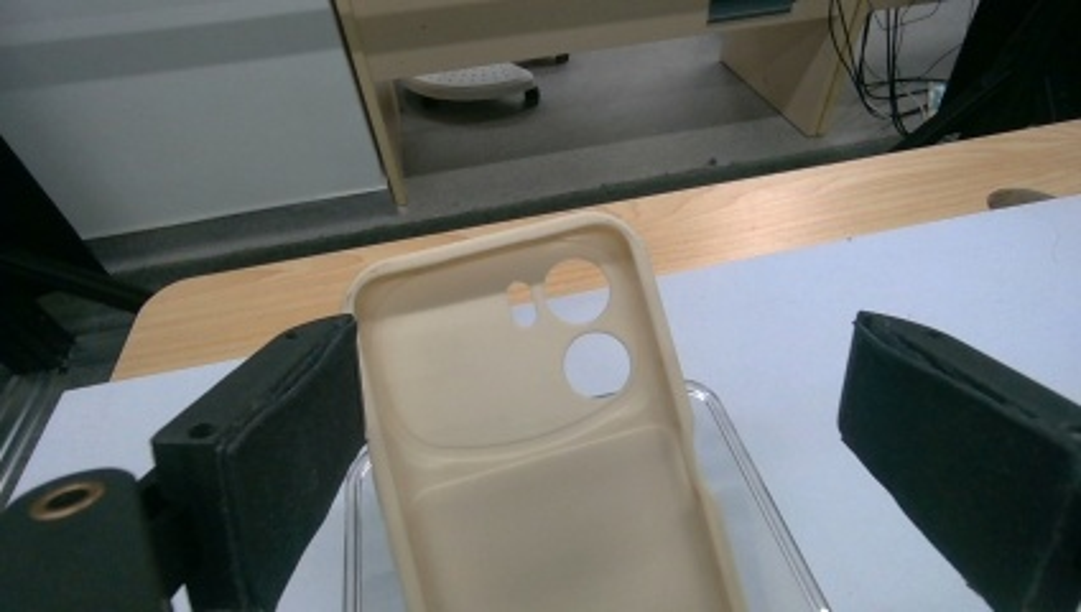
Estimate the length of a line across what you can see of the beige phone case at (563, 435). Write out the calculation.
True size ≈ 8.2 cm
Opposite edges: (377, 481), (686, 405)
Size in pixels = √((686 - 377)² + (481 - 405)²) = 318 px
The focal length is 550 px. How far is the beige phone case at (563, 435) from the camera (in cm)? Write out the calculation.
Depth = focal length × true size / size in pixels = 550 × 8.2 / 318 = 14.2 cm
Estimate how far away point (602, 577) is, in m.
0.145
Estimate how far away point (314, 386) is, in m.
0.078
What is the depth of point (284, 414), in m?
0.071
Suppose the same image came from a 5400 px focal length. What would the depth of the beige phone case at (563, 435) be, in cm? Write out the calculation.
Depth = focal length × true size / size in pixels = 5400 × 8.2 / 318 = 139.2 cm
